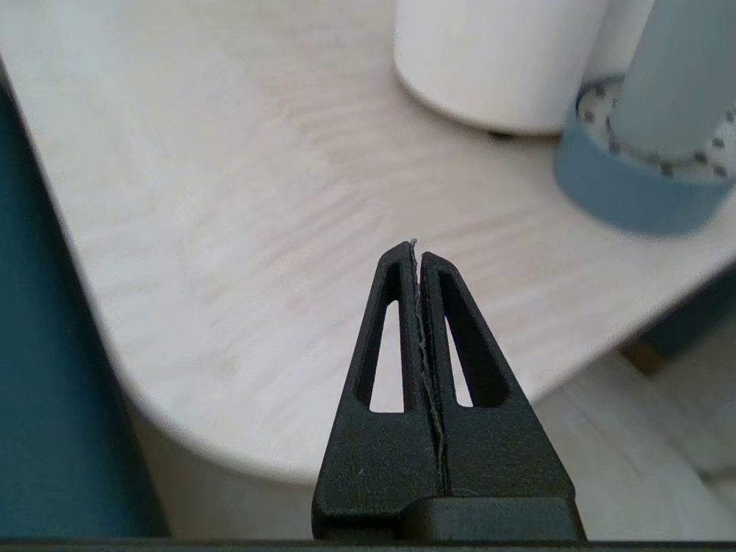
The spot at <106, 431> appears at a camera distance of 541 mm.
In this image, the depth of the cup located at <692, 72> is roughly 268 mm.
From the viewpoint of this photo, the tray located at <634, 188> is 312 mm away.
